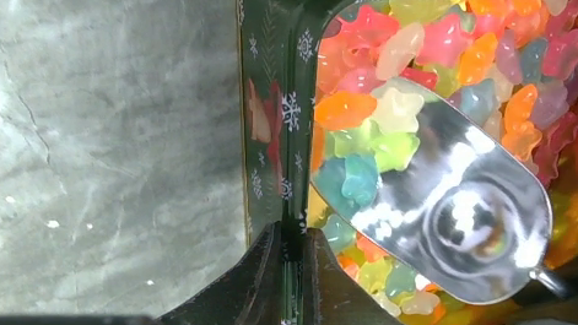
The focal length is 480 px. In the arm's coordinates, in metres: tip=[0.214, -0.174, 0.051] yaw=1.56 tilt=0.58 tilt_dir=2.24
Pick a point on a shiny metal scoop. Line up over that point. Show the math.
Shiny metal scoop: at (463, 216)
Spot straight below the gripper: (265, 195)
Offset right in the picture ~ 0.067 m
Offset up in the picture ~ -0.011 m
Picture right, in the arm's axes = (cos(yaw), sin(yaw)) = (cos(1.56), sin(1.56)) = (0.011, 1.000)
Picture up, in the arm's axes = (-sin(yaw), cos(yaw)) = (-1.000, 0.011)
Move = offset right * picture right + offset up * picture up = 0.067 * (0.011, 1.000) + (-0.011) * (-1.000, 0.011) = (0.012, 0.067) m
Target = tip + move = (0.214, -0.174) + (0.012, 0.067) = (0.226, -0.107) m
Distance to move = sqrt(0.012**2 + 0.067**2) = 0.068 m
Lined up already (within 0.02 m)? 0.068 >= 0.02, so no
